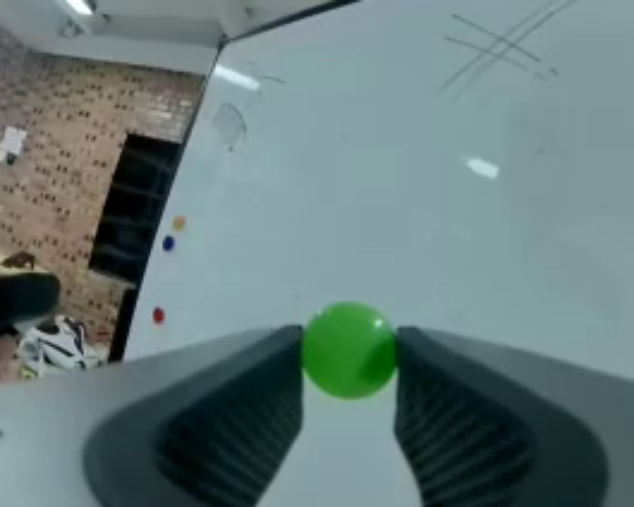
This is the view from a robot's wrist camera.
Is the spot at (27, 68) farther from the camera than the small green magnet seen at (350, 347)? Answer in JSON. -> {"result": true}
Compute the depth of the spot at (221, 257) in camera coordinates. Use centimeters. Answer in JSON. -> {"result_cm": 55.6}
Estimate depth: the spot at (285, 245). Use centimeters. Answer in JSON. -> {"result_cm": 47.5}
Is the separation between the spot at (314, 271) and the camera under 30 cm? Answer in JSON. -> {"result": false}
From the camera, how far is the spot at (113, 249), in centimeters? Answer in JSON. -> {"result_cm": 177.2}
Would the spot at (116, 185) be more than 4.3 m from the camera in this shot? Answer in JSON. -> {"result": false}
